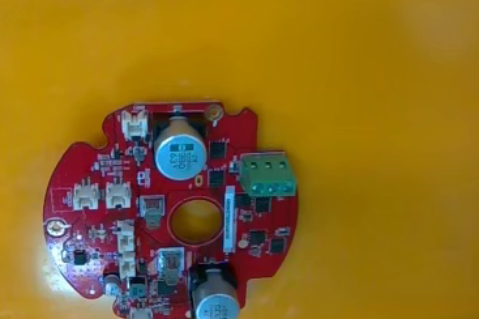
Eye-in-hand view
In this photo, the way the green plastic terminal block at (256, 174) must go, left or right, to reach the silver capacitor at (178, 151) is left.
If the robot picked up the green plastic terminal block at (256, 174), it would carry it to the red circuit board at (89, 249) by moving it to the left in the frame.
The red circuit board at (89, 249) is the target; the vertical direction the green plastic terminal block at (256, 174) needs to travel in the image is down.
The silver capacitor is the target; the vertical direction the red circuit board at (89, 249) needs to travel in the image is up.
